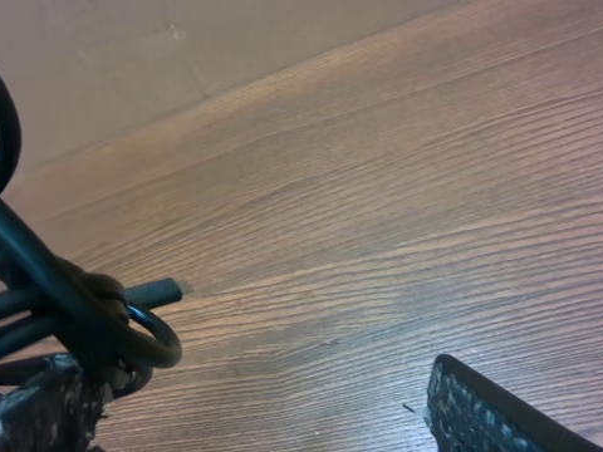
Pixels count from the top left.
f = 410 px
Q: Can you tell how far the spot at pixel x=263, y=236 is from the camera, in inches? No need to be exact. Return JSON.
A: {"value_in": 17}
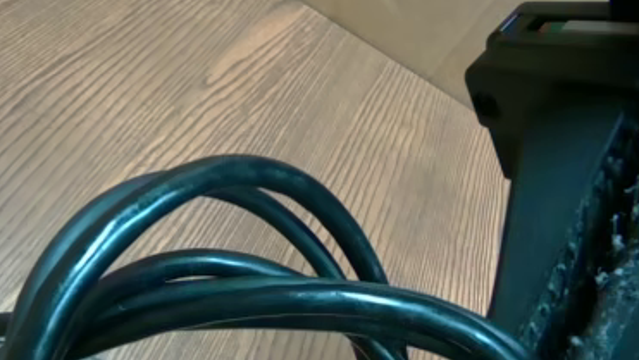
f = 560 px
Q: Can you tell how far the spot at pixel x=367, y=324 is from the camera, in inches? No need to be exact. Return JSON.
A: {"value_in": 3}
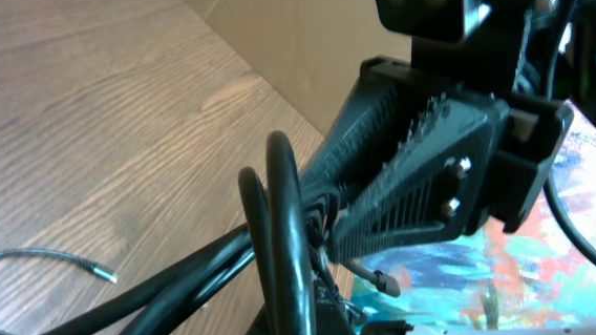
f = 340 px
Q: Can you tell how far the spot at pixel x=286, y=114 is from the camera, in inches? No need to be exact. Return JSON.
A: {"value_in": 32}
